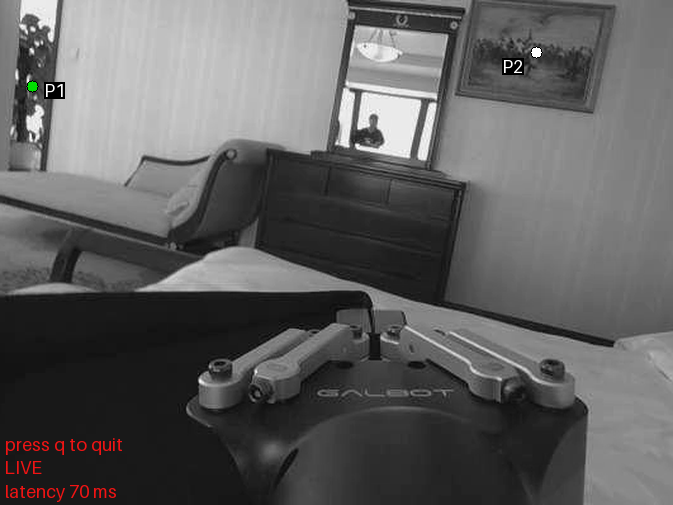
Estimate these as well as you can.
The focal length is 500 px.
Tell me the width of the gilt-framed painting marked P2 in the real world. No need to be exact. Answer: approximately 0.8 metres
